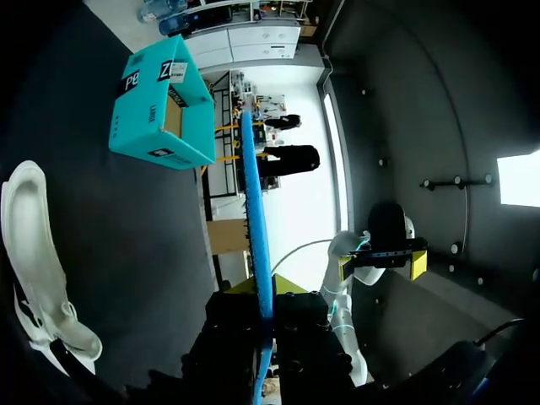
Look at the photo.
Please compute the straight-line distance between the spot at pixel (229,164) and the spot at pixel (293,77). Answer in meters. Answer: 2.230m
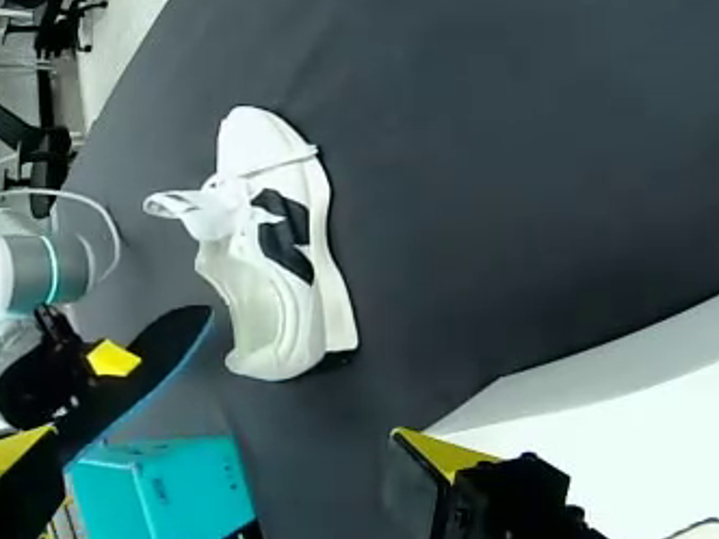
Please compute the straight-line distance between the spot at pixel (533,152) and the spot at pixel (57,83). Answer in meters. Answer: 4.356m
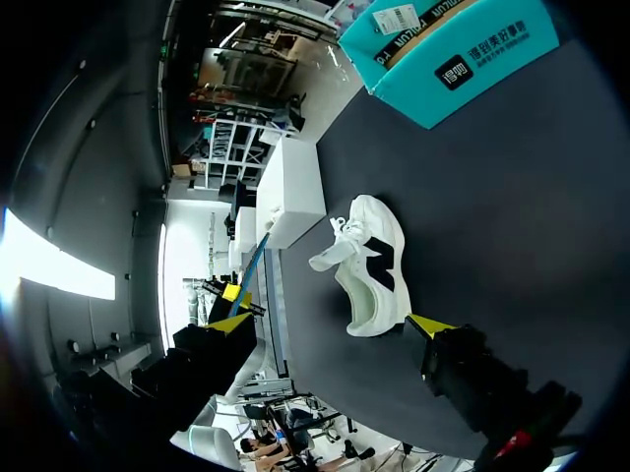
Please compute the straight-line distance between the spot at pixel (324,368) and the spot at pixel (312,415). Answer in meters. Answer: 2.312m
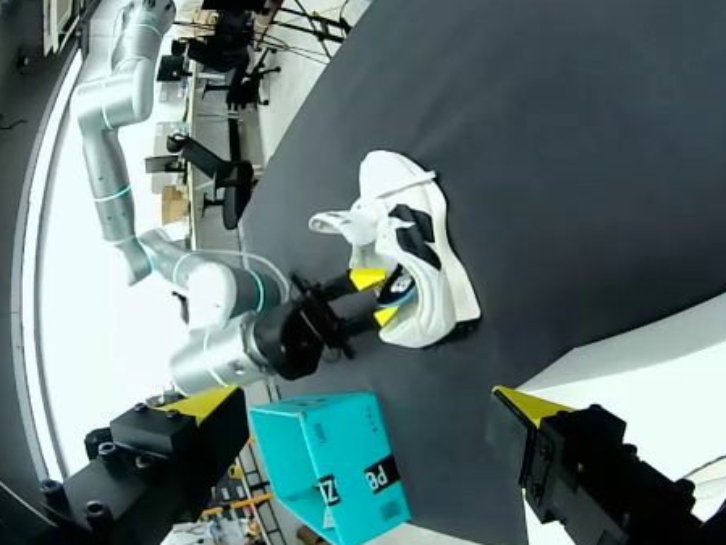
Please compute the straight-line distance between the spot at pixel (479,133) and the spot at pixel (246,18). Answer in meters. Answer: 3.983m
